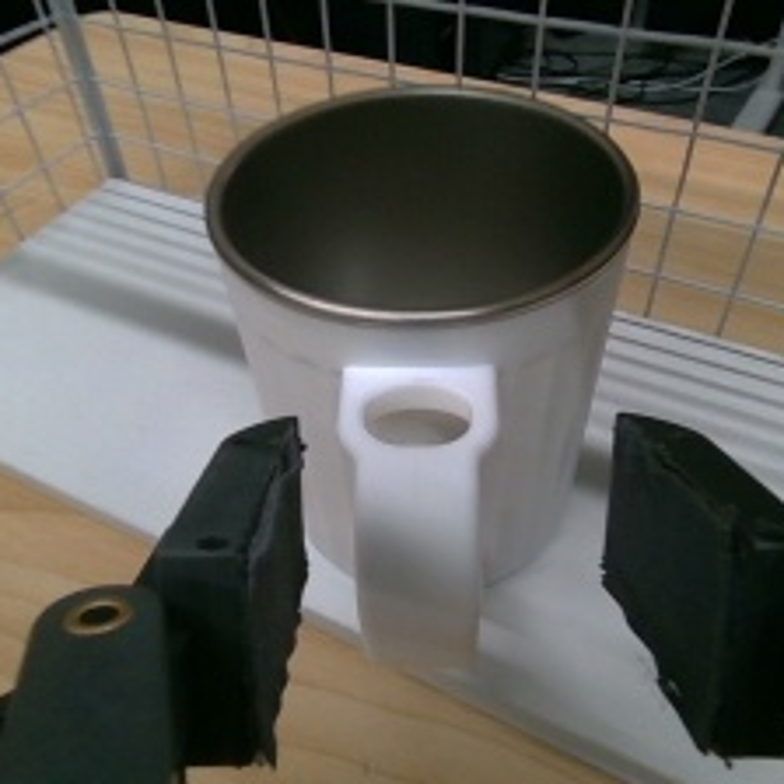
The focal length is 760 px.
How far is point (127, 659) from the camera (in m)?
0.060
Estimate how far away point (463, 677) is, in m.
0.190
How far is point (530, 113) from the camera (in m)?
0.186
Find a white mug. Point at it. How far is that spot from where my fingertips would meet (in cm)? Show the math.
Where the fingertips would meet: pixel (454, 463), depth ~ 11.2 cm
White mug: pixel (425, 208), depth ~ 20.7 cm
Forward = object depth - fingertip depth = 20.7 - 11.2 = 9.5 cm
Right of the fingertips ~ 0.0 cm
Down from the fingertips ~ -6.4 cm
Distance = sqrt(forward**2 + right**2 + down**2) = sqrt(9.5**2 + 0.0**2 + (-6.4)**2) = 11.5 cm
